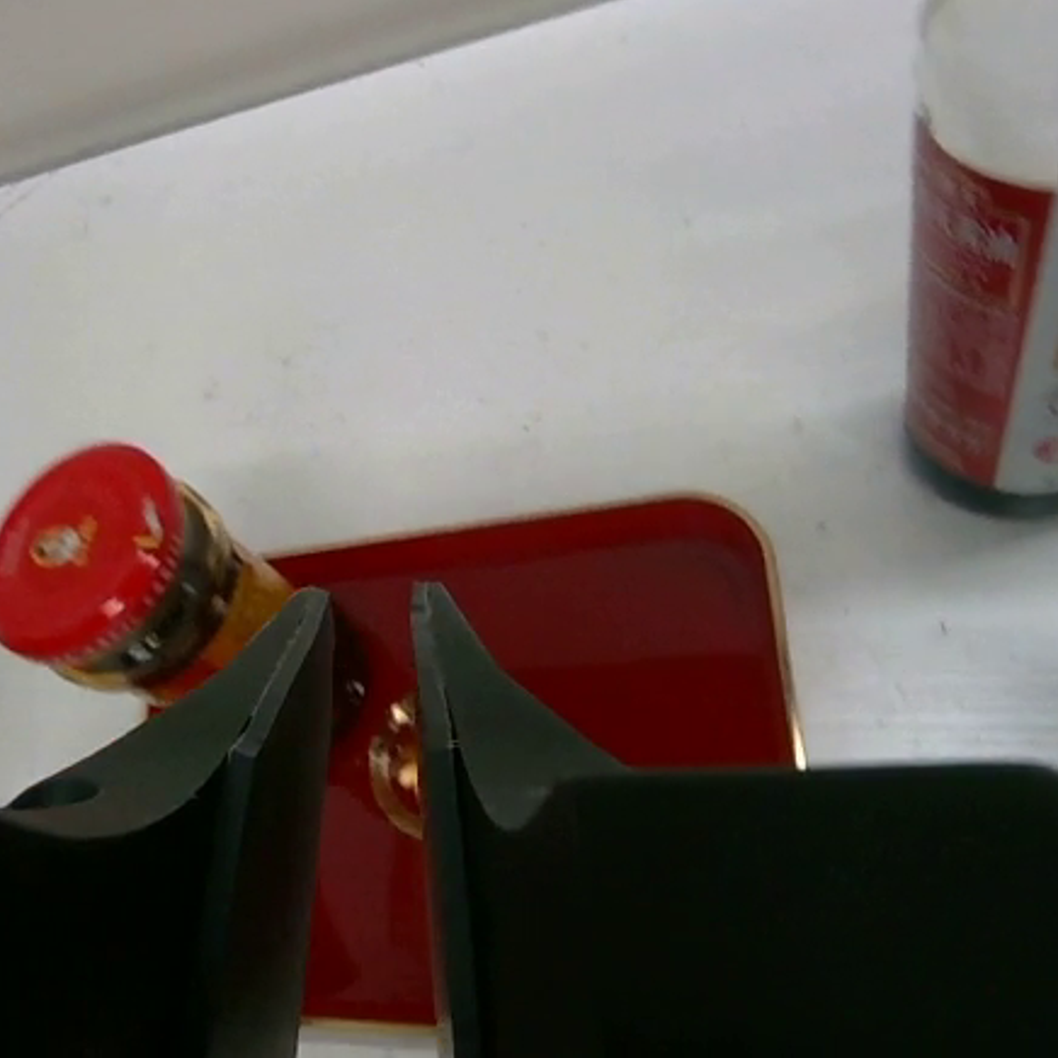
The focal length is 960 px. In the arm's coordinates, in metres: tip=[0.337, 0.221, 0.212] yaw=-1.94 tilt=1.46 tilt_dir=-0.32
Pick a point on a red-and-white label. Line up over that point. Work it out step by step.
Red-and-white label: at (1042, 292)
Going straight down, the gripper lands at: (650, 852)
Offset right in the image ≈ 0.126 m
Offset up in the image ≈ 0.082 m
Image right, in the arm's axes = (cos(yaw), sin(yaw)) = (cos(-1.94), sin(-1.94)) = (-0.361, -0.933)
Image up, in the arm's axes = (-sin(yaw), cos(yaw)) = (0.933, -0.361)
Move = offset right * image right + offset up * image up = 0.126 * (-0.361, -0.933) + 0.082 * (0.933, -0.361) = (0.031, -0.147) m
Goal = tip + move = (0.337, 0.221) + (0.031, -0.147) = (0.368, 0.074) m
Distance to move = sqrt(0.031^2 + (-0.147)^2) = 0.150 m
Already lined up (within 0.02 m)? 0.150 >= 0.02, so no
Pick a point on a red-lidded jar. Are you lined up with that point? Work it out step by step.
Red-lidded jar: at (120, 583)
Going straight down, the gripper lands at: (650, 852)
Offset right in the image ≈ -0.100 m
Offset up in the image ≈ 0.050 m
Image right, in the arm's axes = (cos(yaw), sin(yaw)) = (cos(-1.94), sin(-1.94)) = (-0.361, -0.933)
Image up, in the arm's axes = (-sin(yaw), cos(yaw)) = (0.933, -0.361)
Move = offset right * image right + offset up * image up = -0.100 * (-0.361, -0.933) + 0.050 * (0.933, -0.361) = (0.083, 0.075) m
Goal = tip + move = (0.337, 0.221) + (0.083, 0.075) = (0.420, 0.296) m
Distance to move = sqrt(0.083^2 + 0.075^2) = 0.112 m
Lined up (within 0.02 m)? 0.112 >= 0.02, so no
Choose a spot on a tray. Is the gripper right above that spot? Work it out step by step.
Tray: at (632, 615)
Going straight down, the gripper lands at: (650, 852)
Offset right in the image ≈ 0.006 m
Offset up in the image ≈ 0.078 m
Image right, in the arm's axes = (cos(yaw), sin(yaw)) = (cos(-1.94), sin(-1.94)) = (-0.361, -0.933)
Image up, in the arm's axes = (-sin(yaw), cos(yaw)) = (0.933, -0.361)
Move = offset right * image right + offset up * image up = 0.006 * (-0.361, -0.933) + 0.078 * (0.933, -0.361) = (0.071, -0.034) m
Goal = tip + move = (0.337, 0.221) + (0.071, -0.034) = (0.408, 0.187) m
Distance to move = sqrt(0.071^2 + (-0.034)^2) = 0.079 m
Lined up (within 0.02 m)? 0.079 >= 0.02, so no
